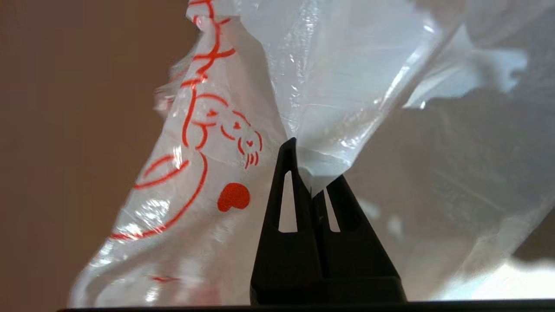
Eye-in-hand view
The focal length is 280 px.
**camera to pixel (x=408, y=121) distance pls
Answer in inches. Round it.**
7 inches.

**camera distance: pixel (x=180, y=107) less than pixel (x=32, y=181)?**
Yes.

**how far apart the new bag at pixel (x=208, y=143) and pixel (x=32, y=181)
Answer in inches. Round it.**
7 inches.

